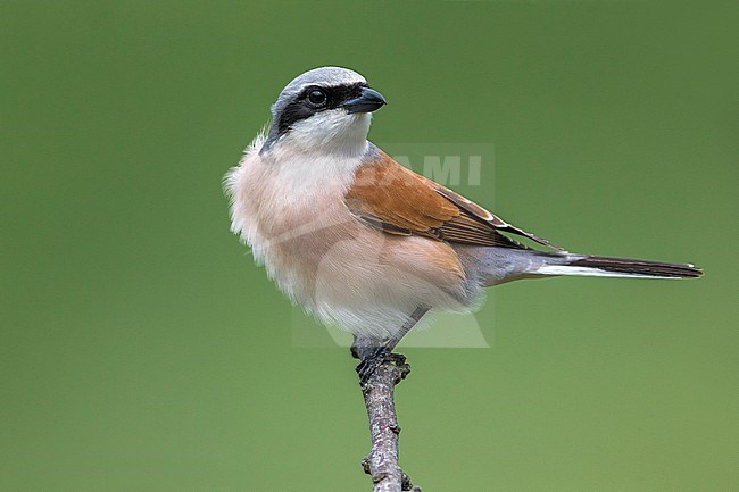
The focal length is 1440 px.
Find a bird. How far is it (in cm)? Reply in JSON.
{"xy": [378, 224], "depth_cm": 47.1}
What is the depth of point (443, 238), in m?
0.481
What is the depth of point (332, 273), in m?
0.460
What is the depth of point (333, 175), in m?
0.464
